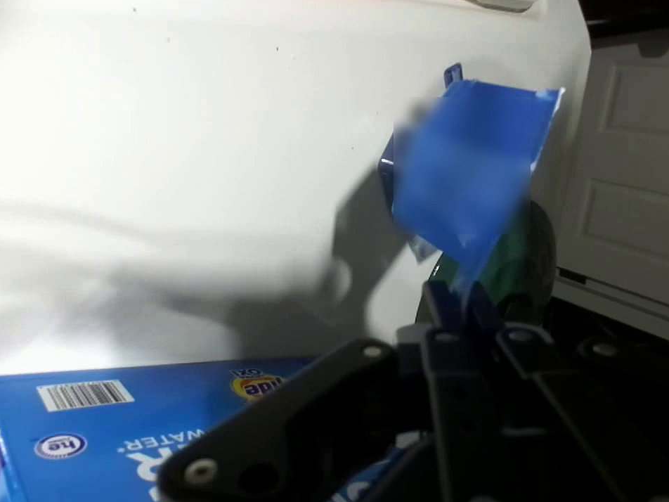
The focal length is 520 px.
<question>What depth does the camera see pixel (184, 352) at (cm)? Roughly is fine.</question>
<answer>34 centimetres.</answer>
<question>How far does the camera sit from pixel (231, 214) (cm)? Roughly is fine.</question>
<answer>33 centimetres.</answer>
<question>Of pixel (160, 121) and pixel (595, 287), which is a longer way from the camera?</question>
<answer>Pixel (595, 287).</answer>
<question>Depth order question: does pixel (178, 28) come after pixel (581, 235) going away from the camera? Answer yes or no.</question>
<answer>No.</answer>
